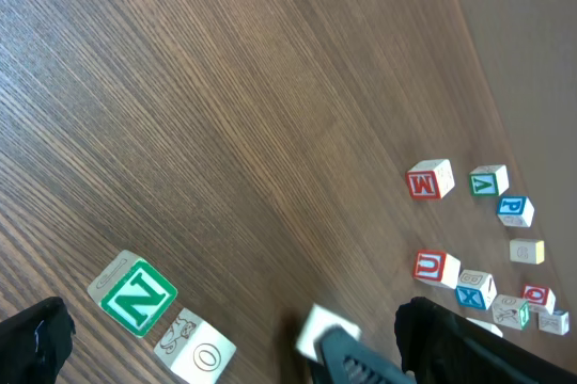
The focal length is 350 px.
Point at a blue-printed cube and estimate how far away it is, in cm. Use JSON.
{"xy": [514, 208], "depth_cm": 45.4}
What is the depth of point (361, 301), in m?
0.309
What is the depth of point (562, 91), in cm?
41.5
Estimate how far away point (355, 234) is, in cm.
30.5
